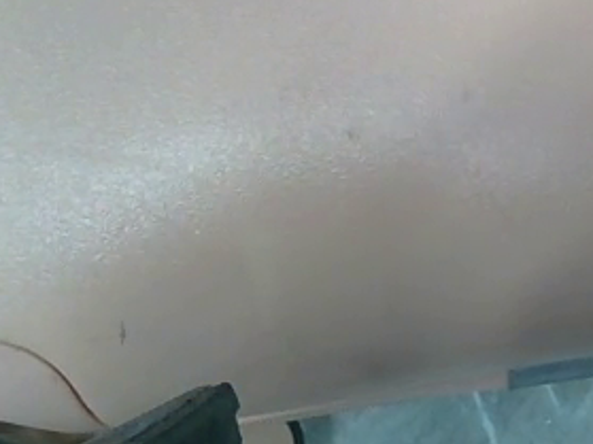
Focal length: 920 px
What is the distance between the spot at (60, 62) and the spot at (591, 47), measured point to point in centimeters? Just the number.
9.0

Report the depth value at the spot at (60, 62). In centimeters, please. Just the number.
17.1

How far is the spot at (45, 309) away from the spot at (94, 18) in centimeters? Just the number.
5.1

need distance the spot at (392, 56) to the spot at (73, 406)
In centimeters, please. Just the number.
8.8

distance from camera to the spot at (73, 406) in centimeters? Just the number.
18.4

How far off is the spot at (94, 18) from whoever took this picture in centimeters? Just the number.
17.0

